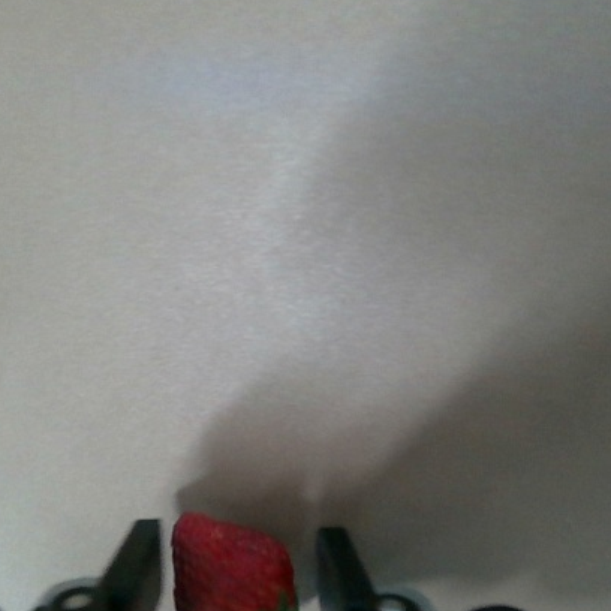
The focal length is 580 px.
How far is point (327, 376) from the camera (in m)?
0.141
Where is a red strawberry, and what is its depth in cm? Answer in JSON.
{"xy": [235, 595], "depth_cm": 13.5}
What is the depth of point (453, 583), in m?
0.144
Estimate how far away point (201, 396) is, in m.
0.153
